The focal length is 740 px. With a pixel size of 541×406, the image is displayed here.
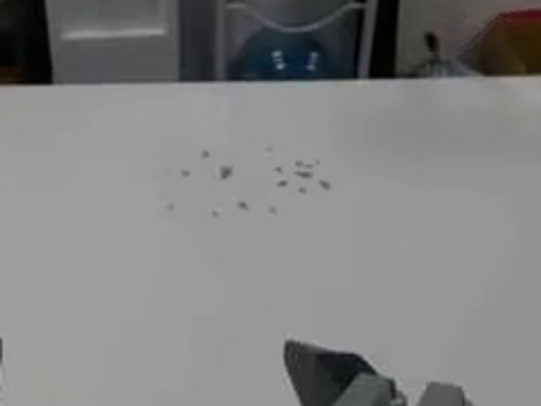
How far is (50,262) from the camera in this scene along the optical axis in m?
0.448

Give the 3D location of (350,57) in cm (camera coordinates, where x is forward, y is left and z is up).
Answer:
(190.8, -18.9, 36.2)

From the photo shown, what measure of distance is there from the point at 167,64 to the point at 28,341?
138.2 cm

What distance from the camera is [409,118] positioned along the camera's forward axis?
0.628 meters

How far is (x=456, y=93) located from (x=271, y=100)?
155 mm

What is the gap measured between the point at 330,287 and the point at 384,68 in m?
1.651

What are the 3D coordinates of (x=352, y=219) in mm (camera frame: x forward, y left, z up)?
(507, -51, -11)

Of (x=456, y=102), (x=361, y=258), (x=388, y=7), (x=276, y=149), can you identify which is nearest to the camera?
(x=361, y=258)

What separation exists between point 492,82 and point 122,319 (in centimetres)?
41.9

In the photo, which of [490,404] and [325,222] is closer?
[490,404]

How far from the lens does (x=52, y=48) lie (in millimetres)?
1638

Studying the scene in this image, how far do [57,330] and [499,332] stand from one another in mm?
237

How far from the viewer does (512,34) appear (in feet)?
6.790

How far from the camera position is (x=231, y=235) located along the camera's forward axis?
1.587 feet

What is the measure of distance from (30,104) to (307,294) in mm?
323

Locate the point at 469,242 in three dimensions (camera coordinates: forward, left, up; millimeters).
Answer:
(493, -119, -24)

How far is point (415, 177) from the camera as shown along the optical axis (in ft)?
1.815

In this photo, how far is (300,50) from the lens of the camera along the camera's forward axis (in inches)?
73.25

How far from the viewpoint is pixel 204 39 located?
2.025 metres

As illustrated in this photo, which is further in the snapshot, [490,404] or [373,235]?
[373,235]

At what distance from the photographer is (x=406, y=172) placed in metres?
0.559

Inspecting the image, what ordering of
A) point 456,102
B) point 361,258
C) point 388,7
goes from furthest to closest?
point 388,7, point 456,102, point 361,258
